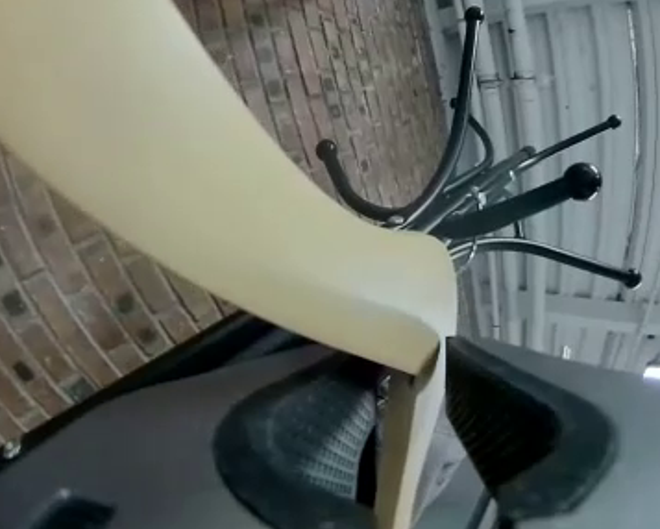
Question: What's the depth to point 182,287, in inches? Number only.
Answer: 22.9

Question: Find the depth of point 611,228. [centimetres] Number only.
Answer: 111.1

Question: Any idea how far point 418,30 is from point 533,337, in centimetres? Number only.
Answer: 193.6

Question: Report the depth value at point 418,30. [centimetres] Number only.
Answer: 89.4

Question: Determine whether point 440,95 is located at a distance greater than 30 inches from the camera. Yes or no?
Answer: yes

